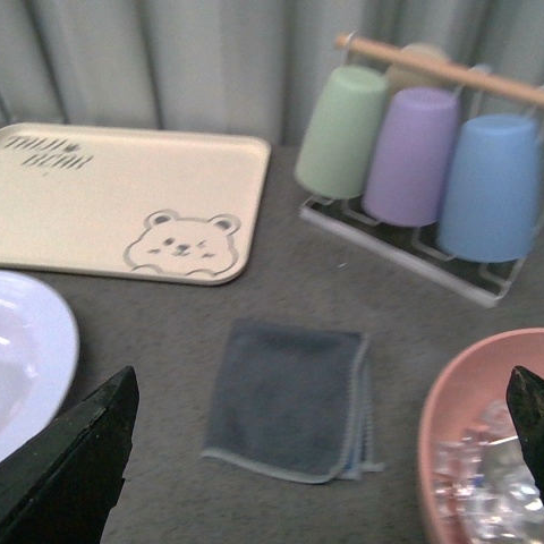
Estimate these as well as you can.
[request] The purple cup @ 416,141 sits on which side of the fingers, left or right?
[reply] right
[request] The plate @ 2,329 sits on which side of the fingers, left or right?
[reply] left
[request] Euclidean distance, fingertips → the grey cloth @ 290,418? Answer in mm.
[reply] 255
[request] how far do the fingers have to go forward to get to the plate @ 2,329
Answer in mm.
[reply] 240
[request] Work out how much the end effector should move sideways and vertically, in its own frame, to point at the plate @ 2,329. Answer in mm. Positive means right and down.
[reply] [-249, 166]
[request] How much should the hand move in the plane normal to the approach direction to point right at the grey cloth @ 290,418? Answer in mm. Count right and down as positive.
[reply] [2, 193]
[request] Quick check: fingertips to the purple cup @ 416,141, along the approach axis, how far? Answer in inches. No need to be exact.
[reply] 12
